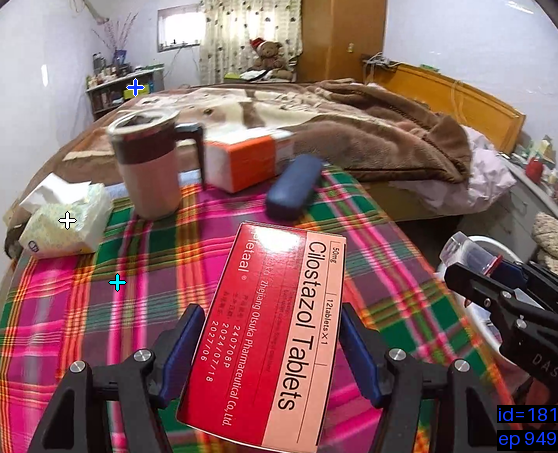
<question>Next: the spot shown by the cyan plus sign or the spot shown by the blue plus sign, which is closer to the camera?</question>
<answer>The spot shown by the cyan plus sign.</answer>
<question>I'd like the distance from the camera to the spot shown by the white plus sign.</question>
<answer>0.203 meters.</answer>
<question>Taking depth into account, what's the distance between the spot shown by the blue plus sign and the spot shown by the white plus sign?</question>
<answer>2.264 meters.</answer>
